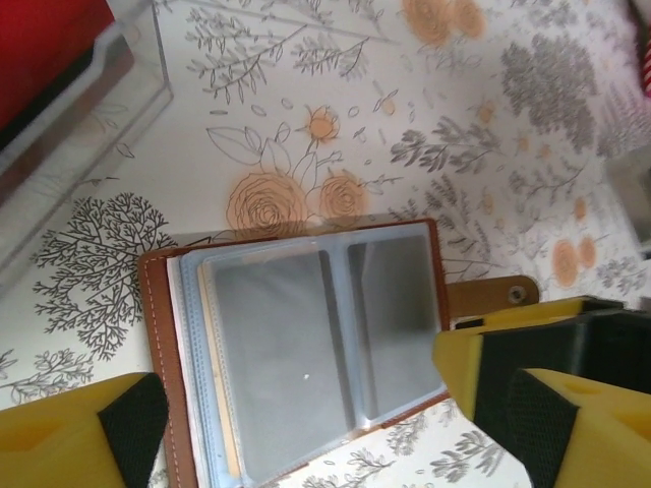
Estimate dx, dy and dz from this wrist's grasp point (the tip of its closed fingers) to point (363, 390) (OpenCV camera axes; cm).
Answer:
(1.5, 3.6, 9.5)

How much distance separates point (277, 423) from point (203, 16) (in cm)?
17.5

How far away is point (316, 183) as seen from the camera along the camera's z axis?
0.20 meters

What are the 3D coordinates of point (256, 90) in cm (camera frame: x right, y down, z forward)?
(-3.3, -7.0, 18.0)

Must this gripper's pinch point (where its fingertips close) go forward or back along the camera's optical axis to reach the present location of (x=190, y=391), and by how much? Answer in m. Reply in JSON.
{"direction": "forward", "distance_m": 0.053}

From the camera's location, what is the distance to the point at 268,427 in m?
0.16

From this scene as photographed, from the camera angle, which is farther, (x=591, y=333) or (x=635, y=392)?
(x=591, y=333)

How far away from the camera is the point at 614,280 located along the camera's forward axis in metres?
0.37

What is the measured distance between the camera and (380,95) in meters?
0.22

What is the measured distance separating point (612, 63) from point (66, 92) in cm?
47.3

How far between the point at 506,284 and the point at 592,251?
0.18m

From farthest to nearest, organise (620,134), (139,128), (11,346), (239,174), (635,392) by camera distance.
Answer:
(620,134), (239,174), (139,128), (11,346), (635,392)

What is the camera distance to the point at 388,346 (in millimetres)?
199

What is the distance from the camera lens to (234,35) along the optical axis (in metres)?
0.18

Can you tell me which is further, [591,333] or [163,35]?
[163,35]

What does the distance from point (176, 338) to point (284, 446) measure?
0.07 meters

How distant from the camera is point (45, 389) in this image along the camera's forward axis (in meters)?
0.13

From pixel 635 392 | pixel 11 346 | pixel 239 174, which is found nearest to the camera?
pixel 635 392

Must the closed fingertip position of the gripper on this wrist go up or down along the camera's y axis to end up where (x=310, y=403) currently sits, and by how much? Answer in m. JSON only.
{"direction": "down", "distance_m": 0.035}

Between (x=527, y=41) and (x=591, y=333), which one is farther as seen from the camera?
(x=527, y=41)

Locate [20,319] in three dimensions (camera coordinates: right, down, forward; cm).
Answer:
(-10.1, 2.5, 12.9)

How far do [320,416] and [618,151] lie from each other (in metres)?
0.40

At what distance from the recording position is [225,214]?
0.554 feet

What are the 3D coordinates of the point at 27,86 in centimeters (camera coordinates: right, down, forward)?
(-9.1, -4.8, 11.9)

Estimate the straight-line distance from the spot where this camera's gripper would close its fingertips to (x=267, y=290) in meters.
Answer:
0.08

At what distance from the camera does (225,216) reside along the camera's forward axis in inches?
6.65

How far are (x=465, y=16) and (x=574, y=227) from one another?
0.19 m
